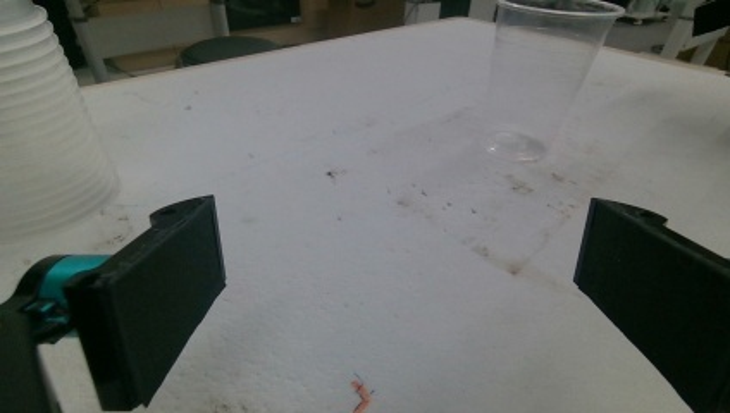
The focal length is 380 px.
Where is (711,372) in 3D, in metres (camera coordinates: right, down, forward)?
(0.059, 0.028, 0.063)

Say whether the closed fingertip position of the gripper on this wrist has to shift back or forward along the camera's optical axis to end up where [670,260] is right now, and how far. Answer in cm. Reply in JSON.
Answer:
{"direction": "back", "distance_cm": 4.2}

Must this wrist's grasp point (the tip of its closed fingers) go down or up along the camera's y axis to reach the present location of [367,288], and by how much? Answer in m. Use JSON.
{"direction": "down", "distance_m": 0.028}

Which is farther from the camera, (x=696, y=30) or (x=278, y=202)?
(x=696, y=30)

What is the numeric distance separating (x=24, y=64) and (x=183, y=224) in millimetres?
146

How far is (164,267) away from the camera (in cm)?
6.6

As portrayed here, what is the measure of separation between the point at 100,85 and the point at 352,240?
30.1cm

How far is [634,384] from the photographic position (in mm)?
131

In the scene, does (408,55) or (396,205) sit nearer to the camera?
(396,205)

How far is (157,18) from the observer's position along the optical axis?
61.50 inches

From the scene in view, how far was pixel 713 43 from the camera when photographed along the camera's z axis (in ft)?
8.307

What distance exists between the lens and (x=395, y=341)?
0.141m

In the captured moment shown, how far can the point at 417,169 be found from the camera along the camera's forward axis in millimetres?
241

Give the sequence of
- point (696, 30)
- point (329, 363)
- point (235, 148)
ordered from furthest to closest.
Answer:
point (696, 30)
point (235, 148)
point (329, 363)

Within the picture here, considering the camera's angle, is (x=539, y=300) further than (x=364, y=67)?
No

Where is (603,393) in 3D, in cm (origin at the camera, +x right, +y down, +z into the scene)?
(8.3, 6.5, 12.9)

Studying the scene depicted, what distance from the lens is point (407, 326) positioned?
0.482 feet

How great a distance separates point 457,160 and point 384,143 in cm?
5.2

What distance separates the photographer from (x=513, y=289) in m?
0.164

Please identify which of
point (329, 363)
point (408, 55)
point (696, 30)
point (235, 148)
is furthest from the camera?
point (408, 55)

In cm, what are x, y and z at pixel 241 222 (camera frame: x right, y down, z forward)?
(-6.3, 0.8, 19.2)

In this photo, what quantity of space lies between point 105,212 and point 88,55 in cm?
162.5

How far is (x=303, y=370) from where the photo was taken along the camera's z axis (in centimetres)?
13.1

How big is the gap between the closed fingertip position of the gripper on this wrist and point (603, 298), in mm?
56

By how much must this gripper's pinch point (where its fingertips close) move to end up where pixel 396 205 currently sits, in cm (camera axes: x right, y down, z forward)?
(0.8, -0.8, 9.5)

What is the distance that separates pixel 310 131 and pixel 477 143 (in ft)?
0.405

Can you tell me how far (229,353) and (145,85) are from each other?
0.987 feet
